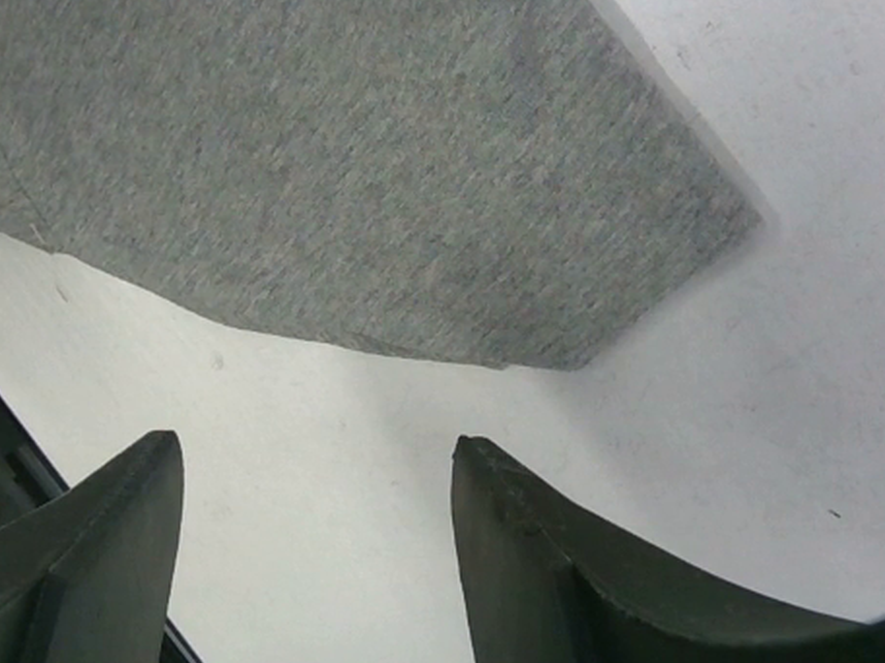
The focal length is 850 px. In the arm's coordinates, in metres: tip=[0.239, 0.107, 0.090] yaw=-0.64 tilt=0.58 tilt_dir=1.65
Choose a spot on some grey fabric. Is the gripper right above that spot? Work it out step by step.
Grey fabric: pixel (286, 97)
Spot straight below the gripper: (442, 299)
Offset right in the picture ≈ -0.042 m
Offset up in the picture ≈ 0.048 m
Picture right, in the arm's axes = (cos(yaw), sin(yaw)) = (cos(-0.64), sin(-0.64)) = (0.802, -0.597)
Picture up, in the arm's axes = (-sin(yaw), cos(yaw)) = (0.597, 0.802)
Move = offset right × picture right + offset up × picture up = -0.042 × (0.802, -0.597) + 0.048 × (0.597, 0.802) = (-0.005, 0.064) m
New position = tip + move = (0.239, 0.107) + (-0.005, 0.064) = (0.234, 0.171) m
Length of the move = √((-0.005)² + 0.064²) = 0.064 m
Lined up (within 0.02 m)? 0.064 ≥ 0.02, so no
